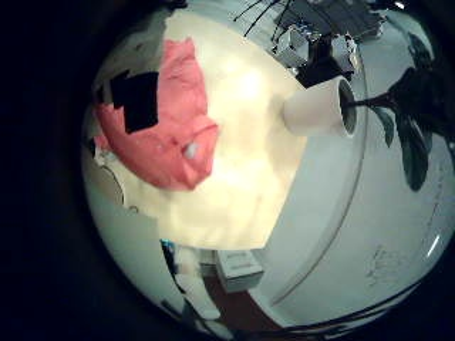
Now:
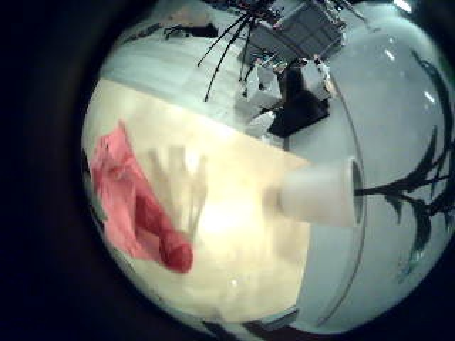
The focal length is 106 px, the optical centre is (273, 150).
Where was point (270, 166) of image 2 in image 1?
[284, 83]
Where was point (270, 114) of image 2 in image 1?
[294, 70]
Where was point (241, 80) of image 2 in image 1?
[273, 39]
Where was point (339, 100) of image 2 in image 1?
[361, 78]
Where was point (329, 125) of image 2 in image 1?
hidden
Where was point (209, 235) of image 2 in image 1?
[224, 103]
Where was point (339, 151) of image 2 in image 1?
hidden
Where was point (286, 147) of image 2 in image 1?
hidden
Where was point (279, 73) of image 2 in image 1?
[311, 40]
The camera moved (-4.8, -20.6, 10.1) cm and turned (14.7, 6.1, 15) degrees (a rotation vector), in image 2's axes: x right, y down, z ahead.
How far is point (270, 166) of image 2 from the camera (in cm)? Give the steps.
Same point in image 1: (284, 83)
Lens distortion: too large to triangulate
Depth by eye: about 32.5 cm
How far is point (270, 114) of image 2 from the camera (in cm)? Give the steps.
Same point in image 1: (294, 70)
Lens distortion: too large to triangulate
Depth by eye: about 87.1 cm
